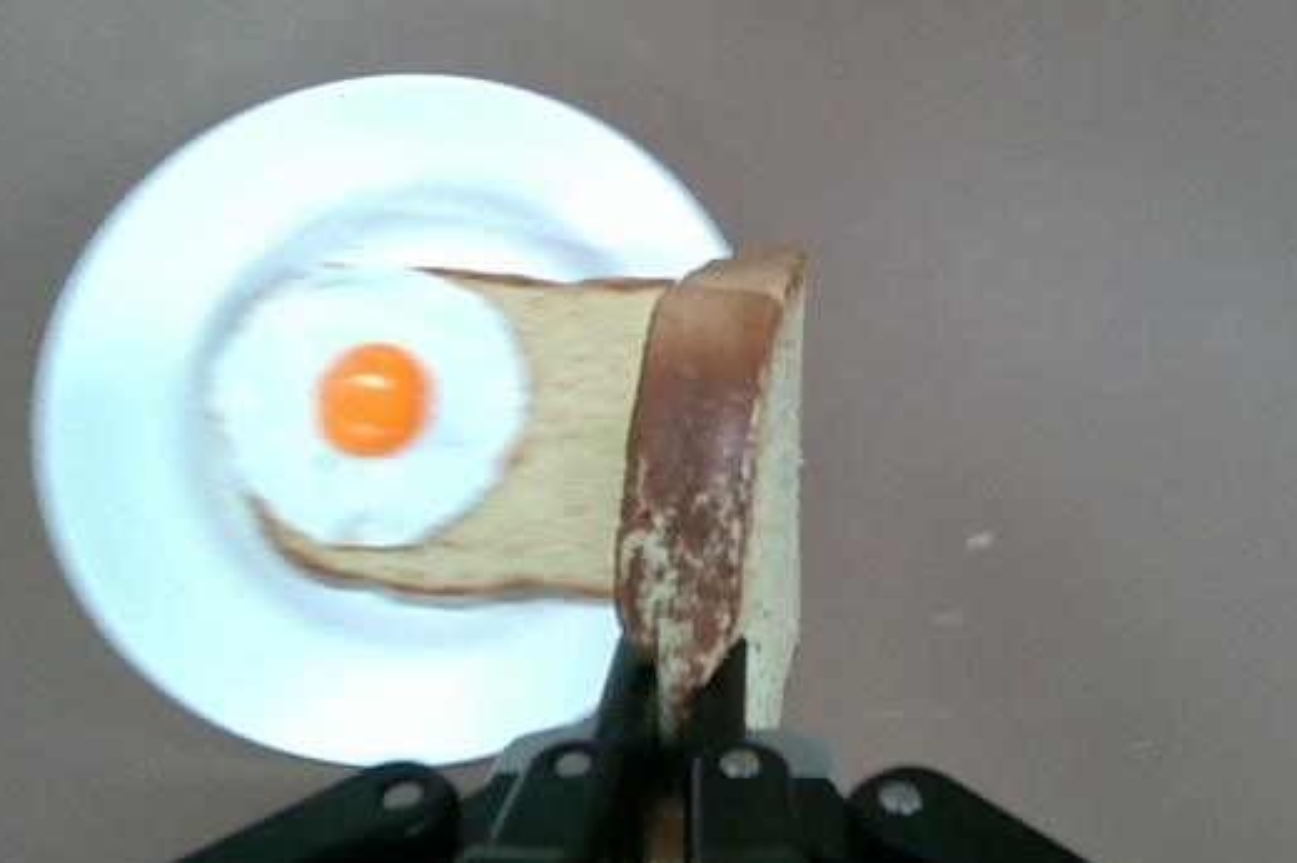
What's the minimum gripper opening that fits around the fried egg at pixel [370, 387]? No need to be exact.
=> 4 in.
